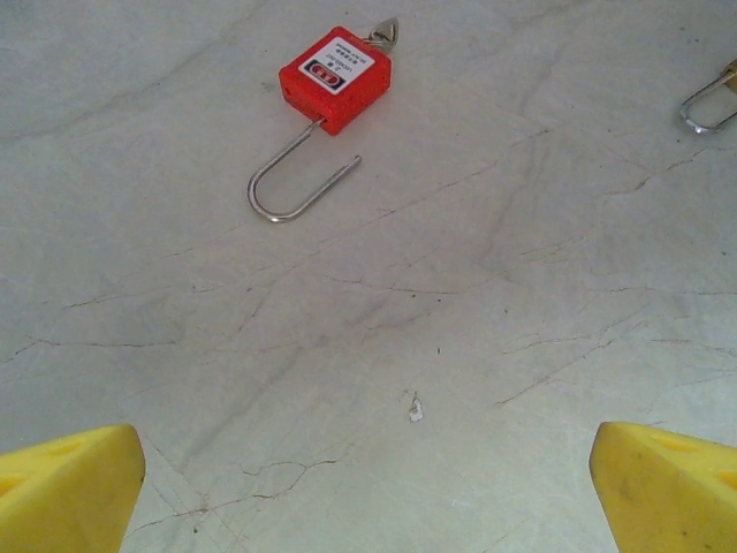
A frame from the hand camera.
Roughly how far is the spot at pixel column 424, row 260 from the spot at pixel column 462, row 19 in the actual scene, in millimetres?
165 mm.
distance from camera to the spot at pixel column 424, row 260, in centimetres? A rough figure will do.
21 cm.
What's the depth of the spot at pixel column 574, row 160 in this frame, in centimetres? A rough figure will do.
23 cm.
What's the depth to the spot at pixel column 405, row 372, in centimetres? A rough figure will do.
19 cm.
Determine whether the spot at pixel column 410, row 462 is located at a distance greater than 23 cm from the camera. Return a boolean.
False
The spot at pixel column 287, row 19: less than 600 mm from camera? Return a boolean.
True
